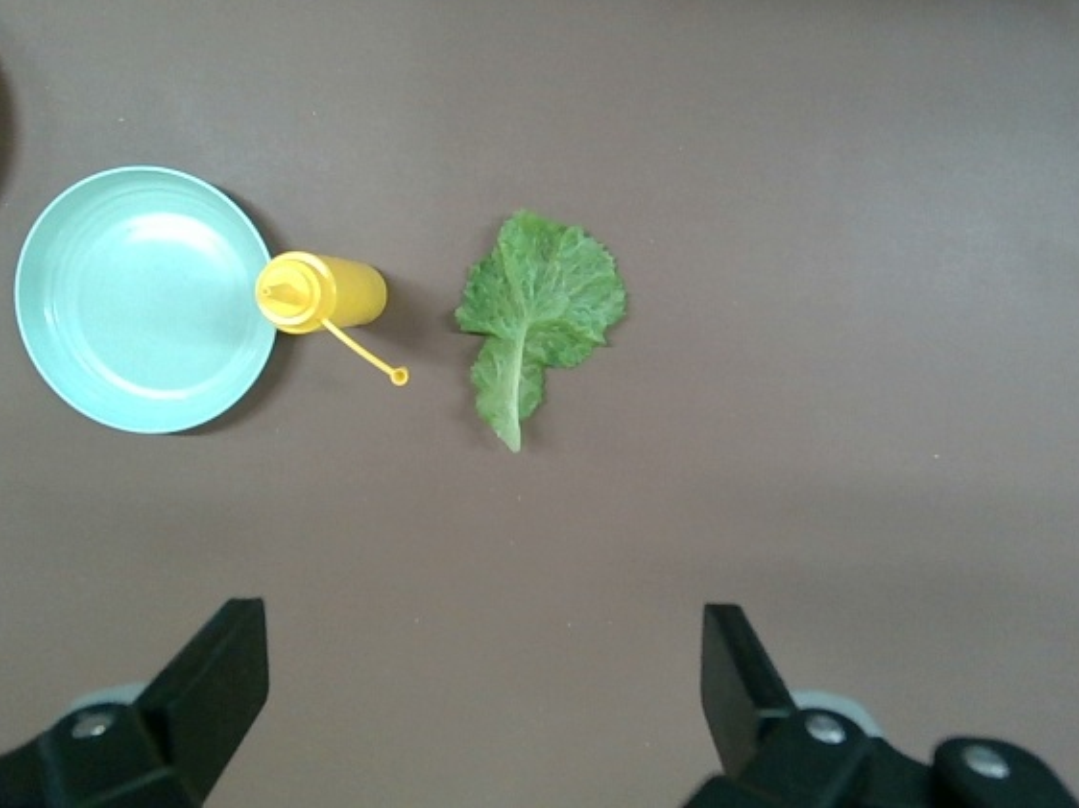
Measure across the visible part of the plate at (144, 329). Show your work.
Actual size ≈ 19.9 cm
Opposite edges: (144, 167), (144, 432)
Apparent size = 432 - 167 = 265 px
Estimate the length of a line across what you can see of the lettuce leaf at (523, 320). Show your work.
Actual size ≈ 13.9 cm
Opposite edges: (472, 383), (590, 239)
Apparent size = sqrt((590 - 472)^2 + (383 - 239)^2) = 186 px
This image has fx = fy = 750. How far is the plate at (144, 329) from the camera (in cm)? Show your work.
Depth = focal length * actual size / apparent size = 750 * 19.9 / 265 = 56.3 cm
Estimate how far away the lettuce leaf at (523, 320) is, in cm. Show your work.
Depth = focal length * actual size / apparent size = 750 * 13.9 / 186 = 56.0 cm
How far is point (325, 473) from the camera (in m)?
0.584
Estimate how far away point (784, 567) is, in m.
0.585
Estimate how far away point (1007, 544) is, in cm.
58.1
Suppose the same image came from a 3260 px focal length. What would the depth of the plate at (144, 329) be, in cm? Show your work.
Depth = focal length * actual size / apparent size = 3260 * 19.9 / 265 = 244.8 cm
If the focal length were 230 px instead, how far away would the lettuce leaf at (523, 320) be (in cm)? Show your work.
Depth = focal length * actual size / apparent size = 230 * 13.9 / 186 = 17.2 cm
